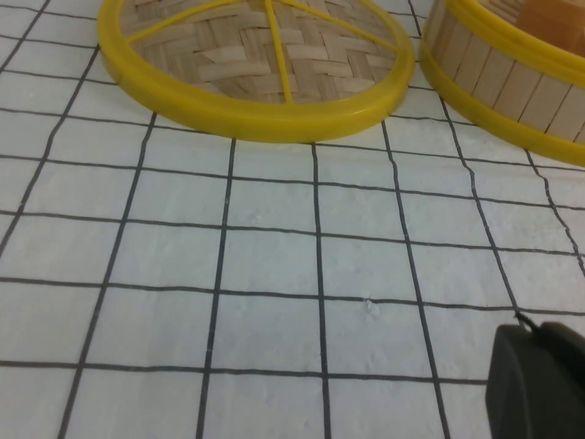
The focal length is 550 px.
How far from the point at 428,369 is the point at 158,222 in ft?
0.480

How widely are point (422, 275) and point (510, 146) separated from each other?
14.6cm

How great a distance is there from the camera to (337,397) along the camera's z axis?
222 millimetres

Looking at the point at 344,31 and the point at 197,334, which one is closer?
the point at 197,334

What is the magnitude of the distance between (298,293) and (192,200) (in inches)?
3.11

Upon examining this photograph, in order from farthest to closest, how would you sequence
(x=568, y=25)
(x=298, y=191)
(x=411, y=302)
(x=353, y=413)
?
(x=568, y=25), (x=298, y=191), (x=411, y=302), (x=353, y=413)

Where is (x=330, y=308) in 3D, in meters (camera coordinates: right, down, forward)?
(0.018, 0.041, 0.252)

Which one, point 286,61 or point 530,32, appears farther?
point 530,32

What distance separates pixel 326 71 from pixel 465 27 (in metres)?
0.099

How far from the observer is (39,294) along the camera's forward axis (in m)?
0.239

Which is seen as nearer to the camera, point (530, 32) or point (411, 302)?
point (411, 302)

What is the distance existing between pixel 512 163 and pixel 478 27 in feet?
0.297

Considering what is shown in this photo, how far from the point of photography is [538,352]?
99 millimetres

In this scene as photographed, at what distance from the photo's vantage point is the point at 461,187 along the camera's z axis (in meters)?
0.328

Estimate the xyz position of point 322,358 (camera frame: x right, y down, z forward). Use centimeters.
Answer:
(1.3, 5.9, 23.4)

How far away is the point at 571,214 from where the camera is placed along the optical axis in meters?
0.324

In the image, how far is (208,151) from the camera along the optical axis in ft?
1.053

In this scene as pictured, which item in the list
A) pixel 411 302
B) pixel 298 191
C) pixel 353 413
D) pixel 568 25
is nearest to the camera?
pixel 353 413

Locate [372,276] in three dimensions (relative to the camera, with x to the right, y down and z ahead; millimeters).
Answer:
(40, 28, 270)

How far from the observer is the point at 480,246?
0.295 m

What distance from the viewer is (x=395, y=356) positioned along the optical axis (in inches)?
9.40

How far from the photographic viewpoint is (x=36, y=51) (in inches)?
14.52

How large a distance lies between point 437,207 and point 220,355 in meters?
0.154
